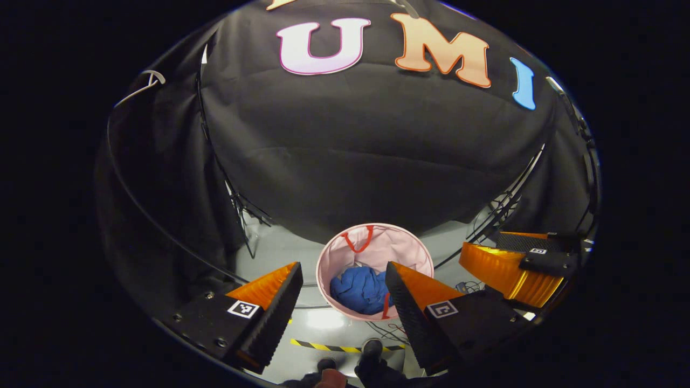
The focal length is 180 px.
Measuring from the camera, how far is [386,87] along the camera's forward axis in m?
0.38

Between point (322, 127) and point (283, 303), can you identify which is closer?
point (283, 303)

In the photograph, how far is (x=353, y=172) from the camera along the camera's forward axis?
60.2 cm

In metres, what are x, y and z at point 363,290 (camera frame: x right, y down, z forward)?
(0.073, 0.424, 0.594)

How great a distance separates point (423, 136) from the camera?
1.554ft

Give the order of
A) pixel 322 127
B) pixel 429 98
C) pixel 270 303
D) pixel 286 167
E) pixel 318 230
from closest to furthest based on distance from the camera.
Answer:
pixel 270 303 < pixel 429 98 < pixel 322 127 < pixel 286 167 < pixel 318 230

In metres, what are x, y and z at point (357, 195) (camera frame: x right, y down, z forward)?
(0.047, -0.005, 0.683)

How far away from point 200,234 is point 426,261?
0.97 m

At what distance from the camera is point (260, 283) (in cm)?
9.6

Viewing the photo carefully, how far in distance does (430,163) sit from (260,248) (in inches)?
43.21

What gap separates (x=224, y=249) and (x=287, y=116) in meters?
0.90

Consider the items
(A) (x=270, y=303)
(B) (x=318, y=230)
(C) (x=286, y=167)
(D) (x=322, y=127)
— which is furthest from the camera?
(B) (x=318, y=230)

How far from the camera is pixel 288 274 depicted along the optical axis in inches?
4.65

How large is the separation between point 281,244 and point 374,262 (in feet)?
2.07

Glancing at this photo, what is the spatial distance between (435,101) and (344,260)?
27.70 inches

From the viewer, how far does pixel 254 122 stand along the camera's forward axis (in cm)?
47.8

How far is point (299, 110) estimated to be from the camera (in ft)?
1.49

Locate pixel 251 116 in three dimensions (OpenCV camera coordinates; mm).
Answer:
(-318, -311, 461)

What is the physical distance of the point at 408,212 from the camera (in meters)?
0.72

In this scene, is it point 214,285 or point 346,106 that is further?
point 214,285

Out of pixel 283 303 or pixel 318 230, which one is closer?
pixel 283 303

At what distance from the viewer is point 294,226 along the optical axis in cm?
88.4

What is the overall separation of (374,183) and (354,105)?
324mm
